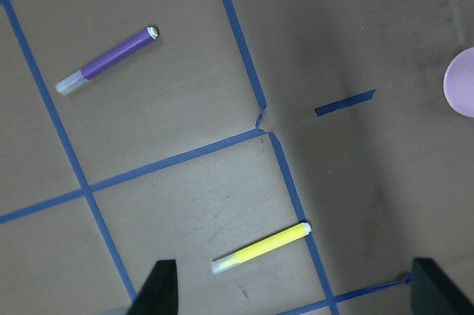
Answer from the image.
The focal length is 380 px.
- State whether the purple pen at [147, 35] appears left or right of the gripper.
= left
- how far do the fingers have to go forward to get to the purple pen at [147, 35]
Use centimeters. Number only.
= 28.4
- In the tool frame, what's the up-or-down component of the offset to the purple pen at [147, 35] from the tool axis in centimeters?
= up 13.0
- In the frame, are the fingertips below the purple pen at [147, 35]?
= yes
